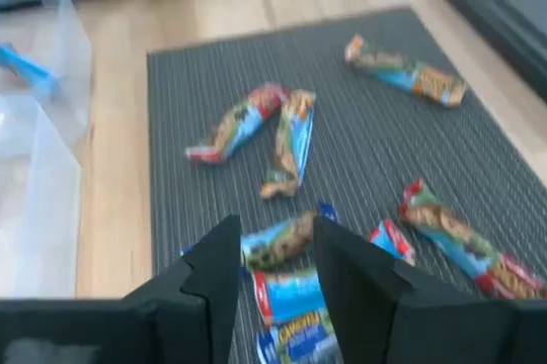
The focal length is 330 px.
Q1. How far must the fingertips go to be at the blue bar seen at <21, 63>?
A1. approx. 17.5 inches

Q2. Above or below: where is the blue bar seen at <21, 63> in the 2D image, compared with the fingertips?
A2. above

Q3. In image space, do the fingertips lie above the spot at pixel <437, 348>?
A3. yes

